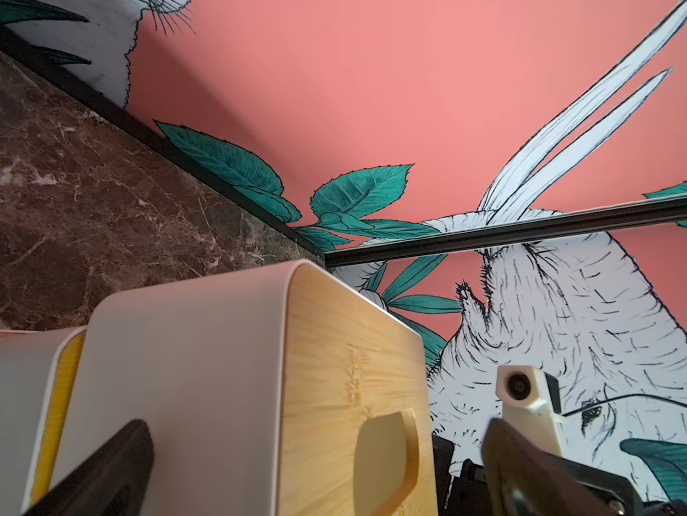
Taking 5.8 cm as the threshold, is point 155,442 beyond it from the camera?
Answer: yes
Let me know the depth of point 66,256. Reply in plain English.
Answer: The depth is 28.7 cm.
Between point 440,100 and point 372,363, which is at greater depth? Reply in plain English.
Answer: I'd go with point 440,100.
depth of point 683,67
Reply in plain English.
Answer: 39.7 cm from the camera.
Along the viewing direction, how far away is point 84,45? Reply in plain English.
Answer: Around 30.2 cm.
